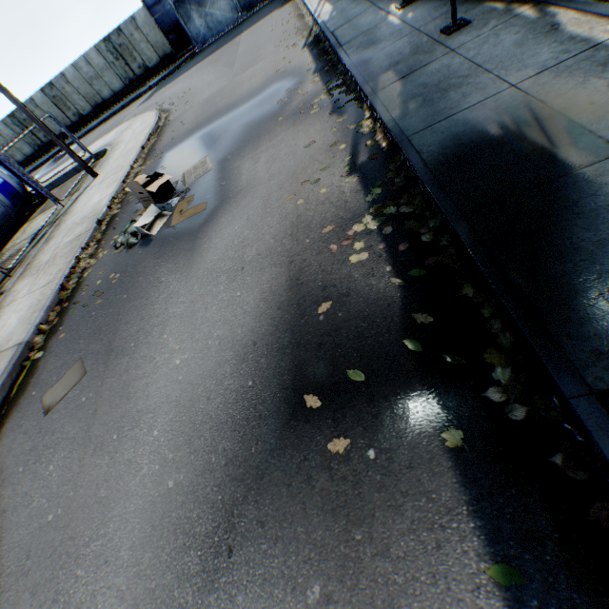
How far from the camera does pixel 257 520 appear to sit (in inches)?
96.7

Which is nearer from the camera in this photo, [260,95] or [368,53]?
[368,53]

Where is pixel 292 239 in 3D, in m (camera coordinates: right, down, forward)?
(-0.17, -0.94, 4.40)

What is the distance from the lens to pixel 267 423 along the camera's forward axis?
290cm

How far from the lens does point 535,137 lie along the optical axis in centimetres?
320

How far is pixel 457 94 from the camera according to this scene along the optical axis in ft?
14.1

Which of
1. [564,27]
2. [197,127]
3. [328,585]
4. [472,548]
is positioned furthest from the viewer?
[197,127]

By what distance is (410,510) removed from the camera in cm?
206

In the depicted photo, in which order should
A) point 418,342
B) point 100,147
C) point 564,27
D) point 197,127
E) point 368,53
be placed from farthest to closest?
1. point 100,147
2. point 197,127
3. point 368,53
4. point 564,27
5. point 418,342

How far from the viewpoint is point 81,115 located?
2592 centimetres

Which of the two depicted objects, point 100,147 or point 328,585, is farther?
point 100,147

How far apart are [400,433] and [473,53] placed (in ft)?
18.9

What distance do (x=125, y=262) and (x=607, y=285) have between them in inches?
296

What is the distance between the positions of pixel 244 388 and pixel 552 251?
3058mm

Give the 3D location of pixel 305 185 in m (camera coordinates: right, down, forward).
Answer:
(0.02, -2.00, 5.10)

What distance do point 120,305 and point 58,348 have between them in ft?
4.77

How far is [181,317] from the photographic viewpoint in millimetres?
4508

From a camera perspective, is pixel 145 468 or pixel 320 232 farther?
pixel 320 232

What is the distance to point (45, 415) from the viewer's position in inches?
181

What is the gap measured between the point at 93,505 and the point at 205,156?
26.2ft

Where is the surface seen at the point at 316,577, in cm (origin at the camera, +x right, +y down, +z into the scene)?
(8, 187, 208)

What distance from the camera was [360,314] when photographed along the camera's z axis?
3.15m

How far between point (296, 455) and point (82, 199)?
12593 millimetres
